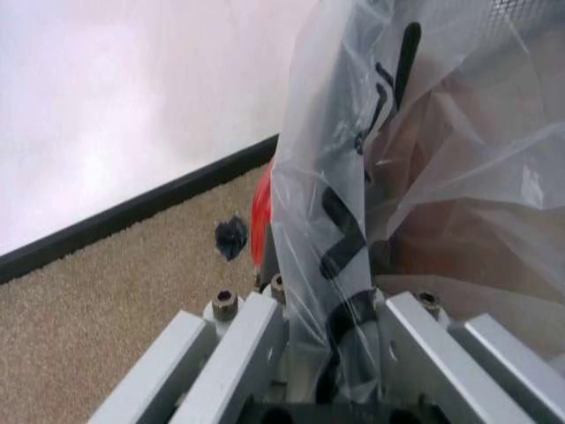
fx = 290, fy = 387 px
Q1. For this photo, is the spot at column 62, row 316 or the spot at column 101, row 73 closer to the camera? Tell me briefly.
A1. The nearer one is the spot at column 101, row 73.

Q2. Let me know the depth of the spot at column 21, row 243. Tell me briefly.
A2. 435 millimetres.

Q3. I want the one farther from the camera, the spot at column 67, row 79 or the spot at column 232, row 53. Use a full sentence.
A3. The spot at column 232, row 53 is the more distant one.

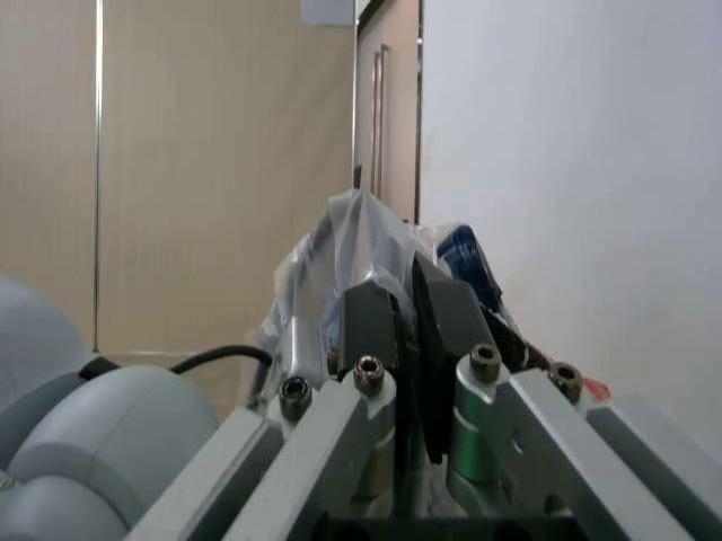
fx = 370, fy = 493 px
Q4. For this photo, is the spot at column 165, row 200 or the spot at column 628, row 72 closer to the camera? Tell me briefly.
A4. The nearer one is the spot at column 628, row 72.

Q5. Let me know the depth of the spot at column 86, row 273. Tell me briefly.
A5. 1649 millimetres.

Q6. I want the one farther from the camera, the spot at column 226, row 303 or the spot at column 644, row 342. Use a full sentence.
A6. The spot at column 226, row 303 is the more distant one.

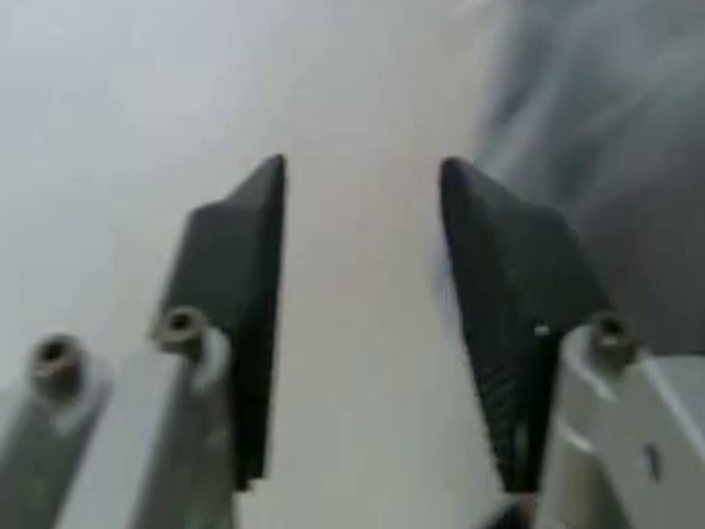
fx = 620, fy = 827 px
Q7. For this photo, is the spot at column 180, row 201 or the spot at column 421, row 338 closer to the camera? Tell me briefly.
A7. The nearer one is the spot at column 180, row 201.

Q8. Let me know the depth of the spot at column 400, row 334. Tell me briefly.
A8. 521 millimetres.

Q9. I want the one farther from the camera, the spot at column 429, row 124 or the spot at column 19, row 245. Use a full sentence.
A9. The spot at column 429, row 124 is the more distant one.

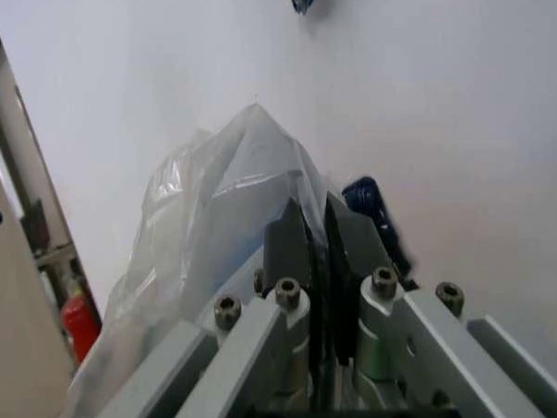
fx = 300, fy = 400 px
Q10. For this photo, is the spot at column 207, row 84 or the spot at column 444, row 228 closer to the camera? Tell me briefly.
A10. The nearer one is the spot at column 444, row 228.

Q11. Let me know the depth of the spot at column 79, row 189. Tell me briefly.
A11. 734 millimetres.

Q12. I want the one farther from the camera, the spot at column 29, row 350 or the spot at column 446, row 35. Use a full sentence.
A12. The spot at column 29, row 350 is the more distant one.

